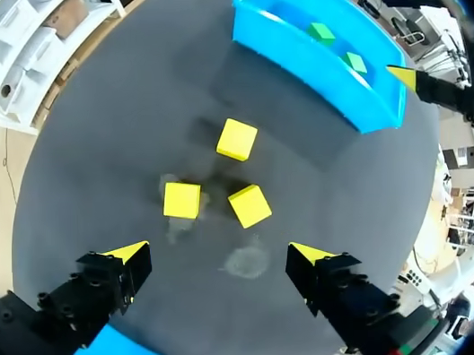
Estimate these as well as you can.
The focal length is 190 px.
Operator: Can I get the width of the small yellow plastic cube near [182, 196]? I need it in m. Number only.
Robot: 0.032
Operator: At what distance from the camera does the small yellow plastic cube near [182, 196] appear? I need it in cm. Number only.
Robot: 16.8
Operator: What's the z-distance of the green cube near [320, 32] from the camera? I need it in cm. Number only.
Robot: 16.8
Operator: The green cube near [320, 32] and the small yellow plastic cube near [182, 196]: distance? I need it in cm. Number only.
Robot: 26.6
